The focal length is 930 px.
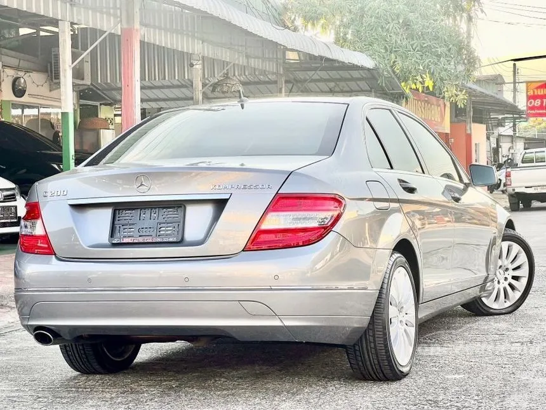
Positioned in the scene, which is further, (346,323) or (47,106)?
(47,106)

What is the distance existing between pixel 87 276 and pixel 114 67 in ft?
59.8

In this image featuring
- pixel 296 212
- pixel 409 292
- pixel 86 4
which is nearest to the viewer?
pixel 296 212

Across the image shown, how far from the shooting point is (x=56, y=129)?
75.3 feet

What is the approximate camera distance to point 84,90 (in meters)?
24.5

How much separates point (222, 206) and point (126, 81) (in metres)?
9.90

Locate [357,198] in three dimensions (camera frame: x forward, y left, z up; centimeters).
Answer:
(454, -41, 3)

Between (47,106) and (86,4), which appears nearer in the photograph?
(86,4)

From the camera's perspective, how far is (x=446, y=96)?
2803 cm

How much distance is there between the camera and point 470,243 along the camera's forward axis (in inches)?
247

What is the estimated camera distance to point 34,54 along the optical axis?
69.3 ft

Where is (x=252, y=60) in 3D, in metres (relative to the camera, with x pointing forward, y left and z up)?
(20.69, 0.46, 3.21)

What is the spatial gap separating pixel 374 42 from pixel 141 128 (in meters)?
21.2

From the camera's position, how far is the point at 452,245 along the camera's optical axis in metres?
5.92

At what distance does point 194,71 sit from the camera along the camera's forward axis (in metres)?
17.8

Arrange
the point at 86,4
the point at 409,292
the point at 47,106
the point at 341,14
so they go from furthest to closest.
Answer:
the point at 341,14 → the point at 47,106 → the point at 86,4 → the point at 409,292

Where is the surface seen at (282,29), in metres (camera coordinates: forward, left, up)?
(17.94, -0.19, 3.37)

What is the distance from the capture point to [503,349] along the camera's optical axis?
18.9 feet

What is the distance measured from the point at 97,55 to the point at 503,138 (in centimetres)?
6249

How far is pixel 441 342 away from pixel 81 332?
2.56m

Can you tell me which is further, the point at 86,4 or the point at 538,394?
the point at 86,4

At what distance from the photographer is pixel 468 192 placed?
6508 mm

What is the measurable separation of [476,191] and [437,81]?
65.8 ft
